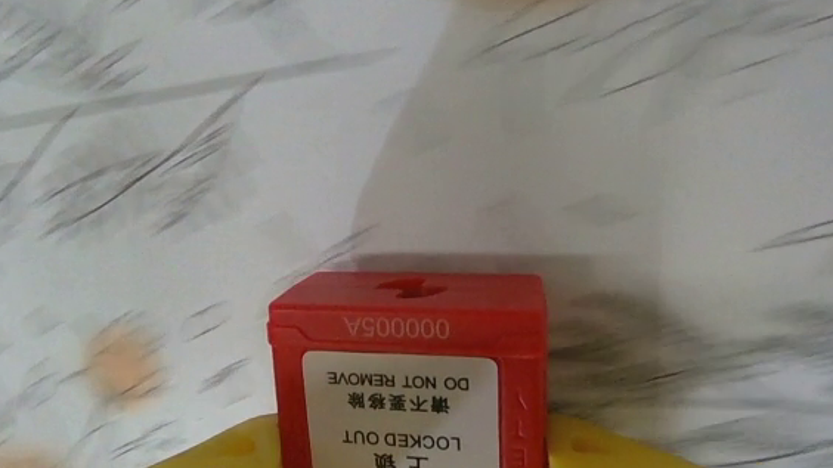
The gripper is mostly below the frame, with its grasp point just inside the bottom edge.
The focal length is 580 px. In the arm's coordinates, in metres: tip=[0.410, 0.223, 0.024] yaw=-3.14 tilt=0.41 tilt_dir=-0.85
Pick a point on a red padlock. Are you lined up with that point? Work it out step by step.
Red padlock: pixel (409, 377)
Where the gripper would land: (413, 448)
Offset right in the image: about 0.003 m
Offset up in the image: about 0.017 m
Image right, in the arm's axes = (cos(yaw), sin(yaw)) = (cos(-3.14), sin(-3.14)) = (-1.000, -0.002)
Image up, in the arm's axes = (-sin(yaw), cos(yaw)) = (0.002, -1.000)
Move = offset right * image right + offset up * image up = 0.003 * (-1.000, -0.002) + 0.017 * (0.002, -1.000) = (-0.003, -0.017) m
Target = tip + move = (0.410, 0.223) + (-0.003, -0.017) = (0.407, 0.206) m
Length of the move = sqrt((-0.003)^2 + (-0.017)^2) = 0.017 m
Lined up (within 0.02 m)? 0.017 < 0.02, so yes
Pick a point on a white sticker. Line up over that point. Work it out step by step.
White sticker: pixel (403, 424)
Where the gripper would land: (413, 448)
Offset right in the image: about 0.002 m
Offset up in the image: about 0.010 m
Image right, in the arm's axes = (cos(yaw), sin(yaw)) = (cos(-3.14), sin(-3.14)) = (-1.000, -0.002)
Image up, in the arm's axes = (-sin(yaw), cos(yaw)) = (0.002, -1.000)
Move = offset right * image right + offset up * image up = 0.002 * (-1.000, -0.002) + 0.010 * (0.002, -1.000) = (-0.002, -0.010) m
Target = tip + move = (0.410, 0.223) + (-0.002, -0.010) = (0.408, 0.213) m
Length of the move = sqrt((-0.002)^2 + (-0.010)^2) = 0.010 m
Lined up to begin with (within 0.02 m)? 0.010 < 0.02, so yes
